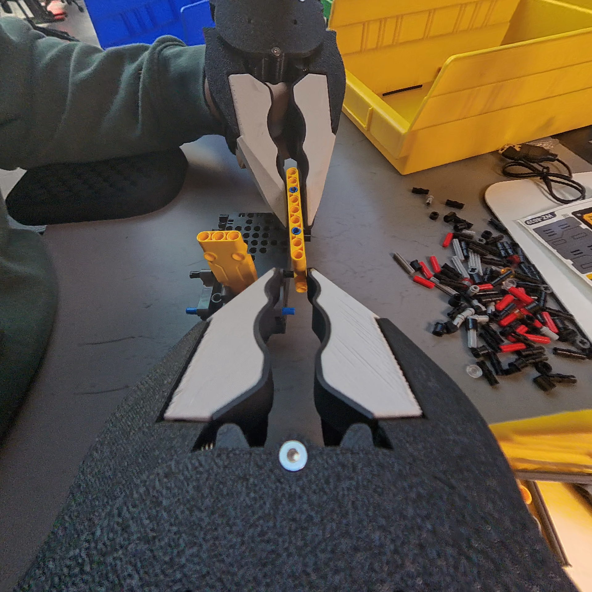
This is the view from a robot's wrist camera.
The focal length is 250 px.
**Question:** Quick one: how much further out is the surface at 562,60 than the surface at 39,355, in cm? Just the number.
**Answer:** 3

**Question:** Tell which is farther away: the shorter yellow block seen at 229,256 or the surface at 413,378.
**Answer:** shorter yellow block seen at 229,256

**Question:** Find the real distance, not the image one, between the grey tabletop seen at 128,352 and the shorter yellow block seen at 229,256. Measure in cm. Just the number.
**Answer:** 12

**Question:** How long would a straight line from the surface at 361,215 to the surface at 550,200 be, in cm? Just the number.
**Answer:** 18

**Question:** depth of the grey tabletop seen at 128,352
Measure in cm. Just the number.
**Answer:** 18

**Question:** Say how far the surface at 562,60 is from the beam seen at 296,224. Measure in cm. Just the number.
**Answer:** 28

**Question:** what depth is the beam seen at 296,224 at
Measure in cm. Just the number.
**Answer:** 14

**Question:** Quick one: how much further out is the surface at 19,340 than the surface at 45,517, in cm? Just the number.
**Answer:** 3

